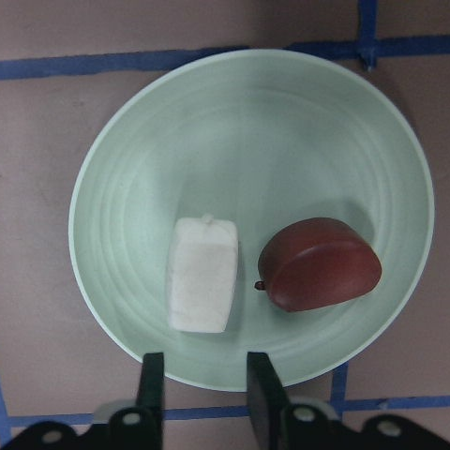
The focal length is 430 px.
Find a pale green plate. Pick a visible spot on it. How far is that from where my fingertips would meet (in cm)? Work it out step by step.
Where the fingertips would meet: pixel (205, 382), depth ≈ 16.0 cm
Pale green plate: pixel (263, 140), depth ≈ 24.4 cm
Ahead = object depth - fingertip depth = 24.4 - 16.0 = 8.4 cm
Right of the fingertips ≈ 3.9 cm
Down from the fingertips ≈ -10.6 cm
Total distance = sqrt(ahead^2 + right^2 + down^2) = sqrt(8.4^2 + 3.9^2 + (-10.6)^2) = 14.1 cm
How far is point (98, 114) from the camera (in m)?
0.24
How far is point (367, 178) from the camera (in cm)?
24.8
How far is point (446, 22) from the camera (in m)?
0.23
